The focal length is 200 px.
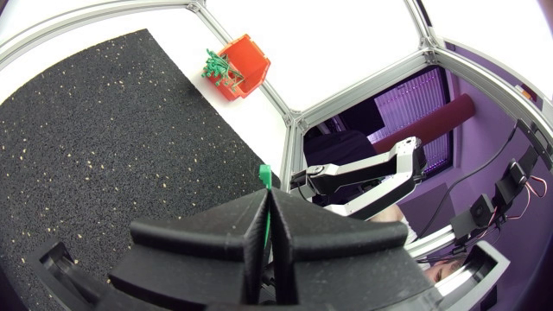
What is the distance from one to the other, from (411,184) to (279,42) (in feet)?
2.21

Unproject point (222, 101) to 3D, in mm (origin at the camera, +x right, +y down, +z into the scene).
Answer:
(-132, -114, 546)

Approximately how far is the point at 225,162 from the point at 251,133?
7.39 inches

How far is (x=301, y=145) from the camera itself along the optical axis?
81.1cm

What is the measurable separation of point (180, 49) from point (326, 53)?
1.788 feet

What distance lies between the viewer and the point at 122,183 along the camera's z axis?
222mm

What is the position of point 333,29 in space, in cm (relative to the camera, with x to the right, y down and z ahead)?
(25.1, -43.3, 64.6)

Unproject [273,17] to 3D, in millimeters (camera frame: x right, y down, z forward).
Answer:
(20, -481, 657)

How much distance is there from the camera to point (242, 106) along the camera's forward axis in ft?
2.05

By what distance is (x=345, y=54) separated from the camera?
69.8 cm

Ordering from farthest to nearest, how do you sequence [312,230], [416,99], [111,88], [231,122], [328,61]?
[416,99] > [328,61] > [231,122] > [111,88] > [312,230]

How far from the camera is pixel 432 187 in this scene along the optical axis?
2.51 meters

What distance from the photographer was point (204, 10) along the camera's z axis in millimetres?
633

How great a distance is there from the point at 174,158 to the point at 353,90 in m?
0.73

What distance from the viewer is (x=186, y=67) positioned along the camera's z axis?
46.9 cm

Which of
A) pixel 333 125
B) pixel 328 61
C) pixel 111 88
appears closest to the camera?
pixel 111 88

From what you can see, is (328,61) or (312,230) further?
(328,61)

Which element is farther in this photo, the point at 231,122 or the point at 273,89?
the point at 273,89

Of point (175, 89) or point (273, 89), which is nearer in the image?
point (175, 89)

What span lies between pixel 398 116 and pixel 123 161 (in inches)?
123.42

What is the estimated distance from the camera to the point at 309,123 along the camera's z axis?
2.893 feet

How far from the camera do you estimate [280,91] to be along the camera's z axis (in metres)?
0.84

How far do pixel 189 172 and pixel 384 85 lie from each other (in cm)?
79.0
